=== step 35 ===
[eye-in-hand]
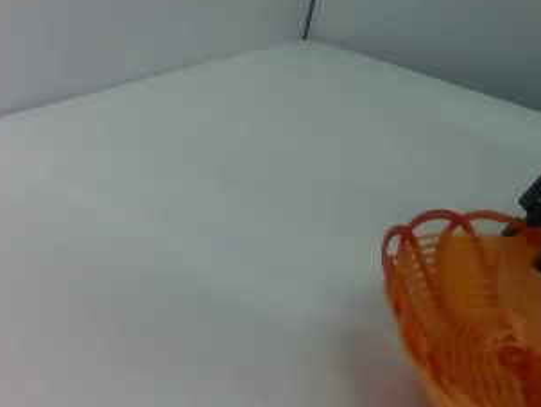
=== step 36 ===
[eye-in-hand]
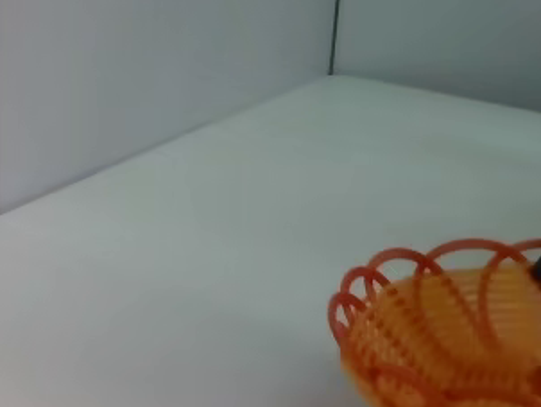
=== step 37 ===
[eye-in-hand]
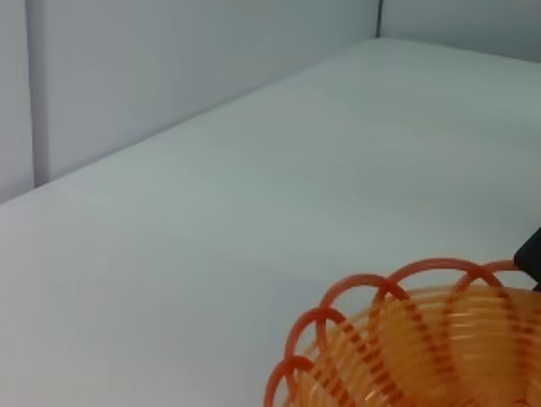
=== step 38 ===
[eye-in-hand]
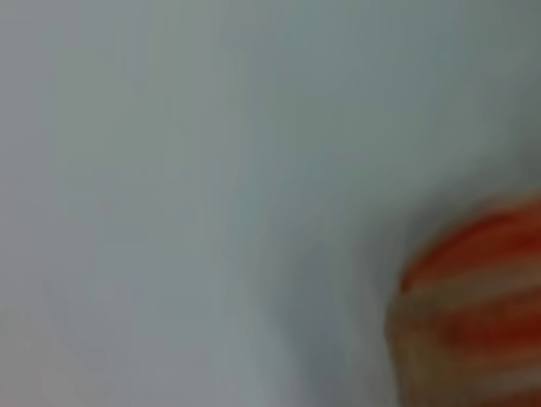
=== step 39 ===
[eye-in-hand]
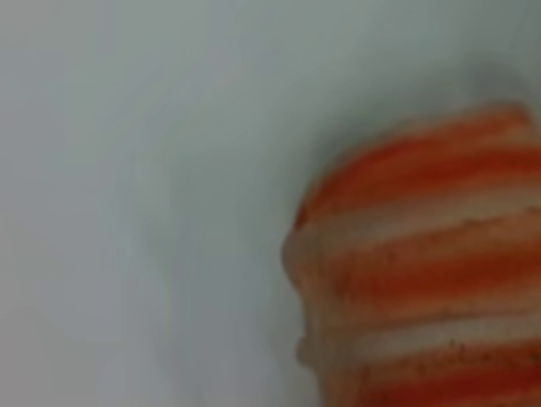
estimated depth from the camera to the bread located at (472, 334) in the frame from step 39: 185mm
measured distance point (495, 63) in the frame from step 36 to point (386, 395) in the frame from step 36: 549mm
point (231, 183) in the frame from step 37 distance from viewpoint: 575mm
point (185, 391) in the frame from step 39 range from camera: 211mm
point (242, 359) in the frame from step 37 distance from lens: 416mm
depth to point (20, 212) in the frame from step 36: 573mm
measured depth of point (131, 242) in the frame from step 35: 478mm
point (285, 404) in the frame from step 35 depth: 386mm
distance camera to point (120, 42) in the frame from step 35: 649mm
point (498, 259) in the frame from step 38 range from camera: 227mm
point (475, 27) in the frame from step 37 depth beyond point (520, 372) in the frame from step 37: 469mm
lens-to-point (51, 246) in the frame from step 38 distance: 251mm
